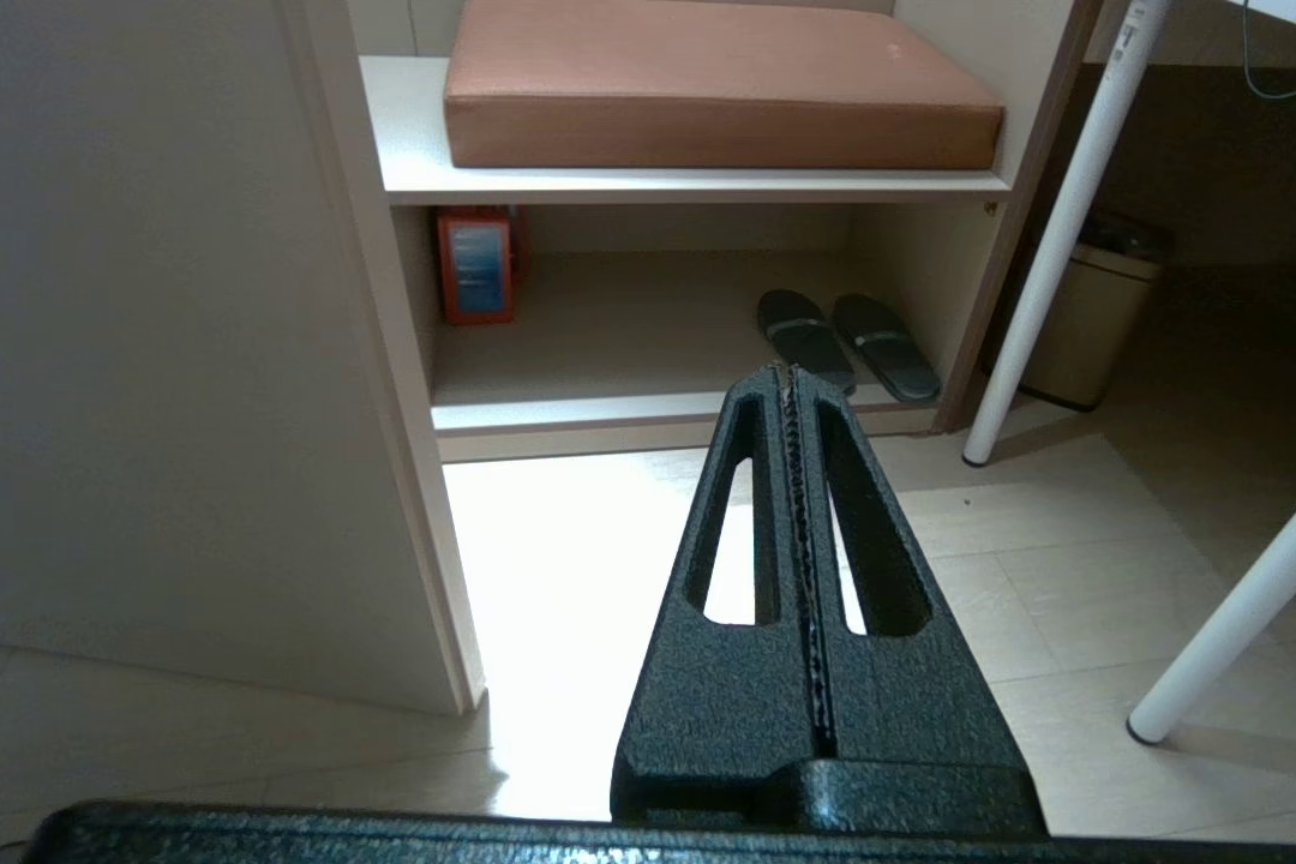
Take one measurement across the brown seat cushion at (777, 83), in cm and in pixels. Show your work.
Actual size ≈ 68.7 cm
Edge pixels: (448, 82), (983, 85)
Size in the image = √((983 − 448)² + (85 − 82)²) = 535 px
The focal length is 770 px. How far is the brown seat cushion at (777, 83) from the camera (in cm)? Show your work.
Distance from the camera = focal length × actual size ÷ size in the image = 770 × 68.7 ÷ 535 = 98.9 cm
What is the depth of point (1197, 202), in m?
1.656
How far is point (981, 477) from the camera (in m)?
1.191
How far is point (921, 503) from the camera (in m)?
1.139
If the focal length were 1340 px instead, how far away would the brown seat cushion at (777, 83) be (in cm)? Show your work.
Distance from the camera = focal length × actual size ÷ size in the image = 1340 × 68.7 ÷ 535 = 172.1 cm
